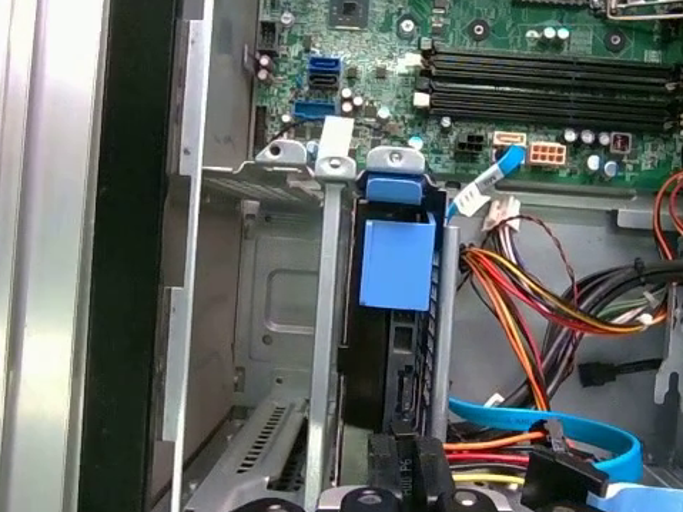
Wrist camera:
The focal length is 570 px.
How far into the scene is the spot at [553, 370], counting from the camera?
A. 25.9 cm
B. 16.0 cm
A
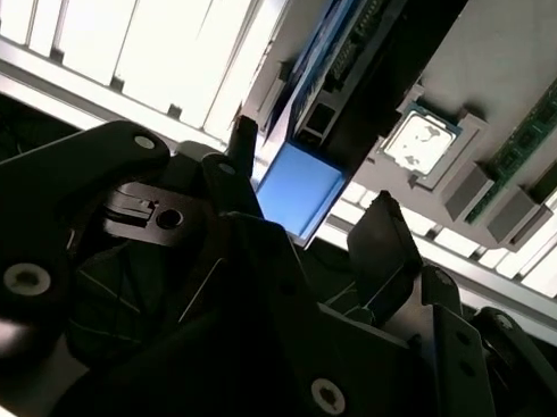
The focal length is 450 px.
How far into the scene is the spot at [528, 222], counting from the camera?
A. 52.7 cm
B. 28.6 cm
B
